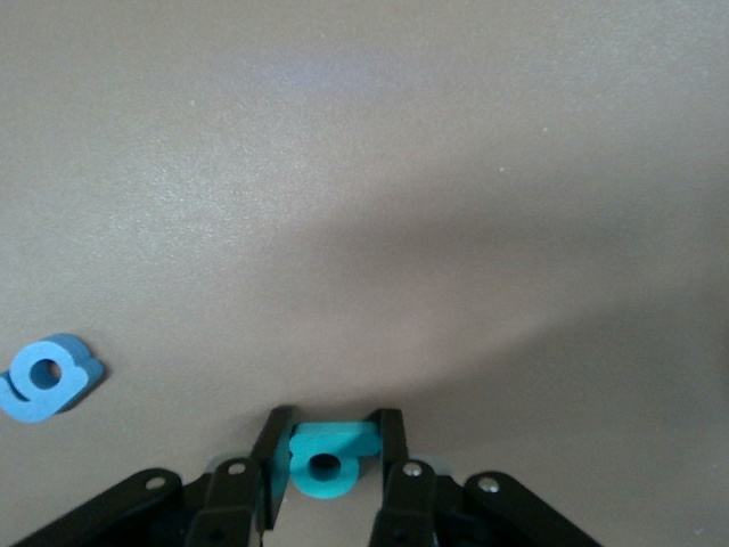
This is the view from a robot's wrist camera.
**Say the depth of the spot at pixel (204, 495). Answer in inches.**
4.5

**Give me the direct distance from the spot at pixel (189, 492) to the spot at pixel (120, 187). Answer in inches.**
4.0

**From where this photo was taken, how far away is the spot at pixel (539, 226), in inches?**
5.8

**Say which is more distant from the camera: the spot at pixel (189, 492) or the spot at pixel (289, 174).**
spot at pixel (289, 174)

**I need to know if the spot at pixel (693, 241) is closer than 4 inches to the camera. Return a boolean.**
false

